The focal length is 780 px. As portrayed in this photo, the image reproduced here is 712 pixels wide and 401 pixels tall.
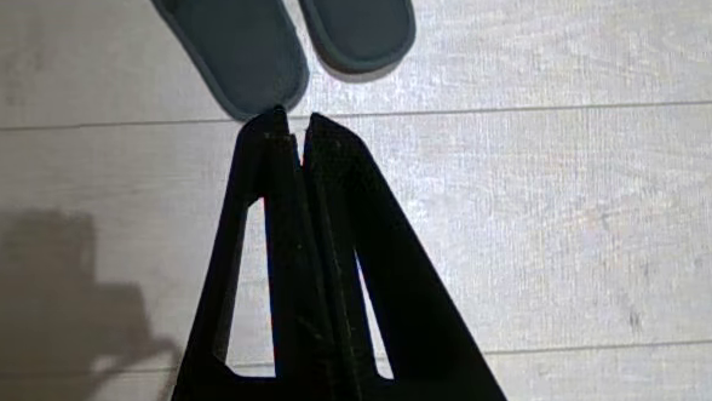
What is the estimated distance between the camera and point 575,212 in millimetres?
665

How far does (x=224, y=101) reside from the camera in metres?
0.613

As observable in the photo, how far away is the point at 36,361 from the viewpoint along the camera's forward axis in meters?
0.584

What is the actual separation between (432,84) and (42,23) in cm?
32.1

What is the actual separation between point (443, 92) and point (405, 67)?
3.8 centimetres

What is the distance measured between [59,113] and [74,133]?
2.0 centimetres

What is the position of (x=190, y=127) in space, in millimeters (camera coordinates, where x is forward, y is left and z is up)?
(613, 134, 59)

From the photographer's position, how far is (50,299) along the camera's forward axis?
1.928ft

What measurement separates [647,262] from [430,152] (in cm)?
19.7

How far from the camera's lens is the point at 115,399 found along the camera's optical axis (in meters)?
0.593

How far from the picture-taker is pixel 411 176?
64.0 centimetres

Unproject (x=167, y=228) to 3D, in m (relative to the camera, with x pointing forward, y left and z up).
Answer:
(0.606, 0.150, -0.021)

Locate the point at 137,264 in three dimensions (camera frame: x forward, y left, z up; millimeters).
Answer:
(600, 173, -50)

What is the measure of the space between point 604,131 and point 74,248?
440 millimetres

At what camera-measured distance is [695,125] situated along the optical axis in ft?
2.252

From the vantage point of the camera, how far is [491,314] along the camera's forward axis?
2.128 ft

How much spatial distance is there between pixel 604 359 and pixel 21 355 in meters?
0.463

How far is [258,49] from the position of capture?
612 millimetres
